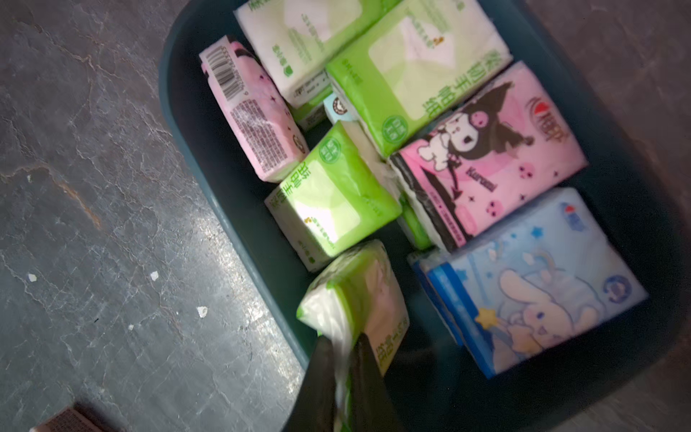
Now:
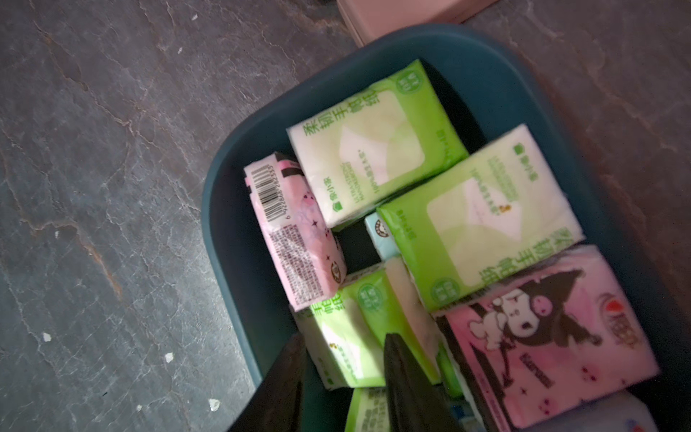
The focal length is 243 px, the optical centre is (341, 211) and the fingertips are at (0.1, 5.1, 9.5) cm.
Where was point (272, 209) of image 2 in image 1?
[230, 89]
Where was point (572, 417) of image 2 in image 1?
[516, 217]
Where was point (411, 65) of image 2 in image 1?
out of view
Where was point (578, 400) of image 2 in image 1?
[519, 196]
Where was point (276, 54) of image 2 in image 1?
out of view
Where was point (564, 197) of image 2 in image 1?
[490, 21]
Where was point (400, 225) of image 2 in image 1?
[347, 74]
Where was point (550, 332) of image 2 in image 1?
[488, 142]
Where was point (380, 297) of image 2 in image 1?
[338, 146]
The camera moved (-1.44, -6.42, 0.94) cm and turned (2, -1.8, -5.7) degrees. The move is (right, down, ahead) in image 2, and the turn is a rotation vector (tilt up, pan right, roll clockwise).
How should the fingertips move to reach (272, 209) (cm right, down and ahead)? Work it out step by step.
In image 1: (230, 89)
Lens distortion: small
Corrected for the turn = (230, 89) rotated by (-2, 1.8, 5.7) degrees = (253, 91)
Parallax in y = 91 − 209 = -118 px
Pixels from centre = 91 − 211 = -120 px
Depth = (focal length × move down − pixels from centre × move ahead) ÷ parallax = (243 × (-6.42) − (-120) × 0.94) ÷ (-118) = (-1560.06 − (-112.8)) ÷ (-118) = -1447.26 ÷ (-118) = 12.3 cm
Right of the camera = (x − centre x) × depth ÷ focal length = (272 − 341) × 12.3 ÷ 243 = -3.5 cm
Down from the camera = (y − centre y) × depth ÷ focal length = (209 − 211) × 12.3 ÷ 243 = -0.1 cm
Offset = (right, down, depth) − fingertips = (-3.5, -0.1, 12.3) − (0.1, 5.1, 9.5) = (-3.6, -5.2, 2.8) cm
Between the fingers? no
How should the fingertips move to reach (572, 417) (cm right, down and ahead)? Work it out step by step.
In image 1: (516, 217)
Lens distortion: small
Corrected for the turn = (516, 217) rotated by (-2, 1.8, 5.7) degrees = (526, 244)
Parallax in y = 244 − 417 = -173 px
Pixels from centre = 244 − 211 = 33 px
Depth = (focal length × move down − pixels from centre × move ahead) ÷ parallax = (243 × (-6.42) − 33 × 0.94) ÷ (-173) = (-1560.06 − 31.02) ÷ (-173) = -1591.08 ÷ (-173) = 9.2 cm
Right of the camera ≈ 8.8 cm
Down from the camera ≈ 7.3 cm
Offset = (right, down, depth) − fingertips = (8.8, 7.3, 9.2) − (0.1, 5.1, 9.5) = (8.7, 2.2, -0.3) cm
Between the fingers? no
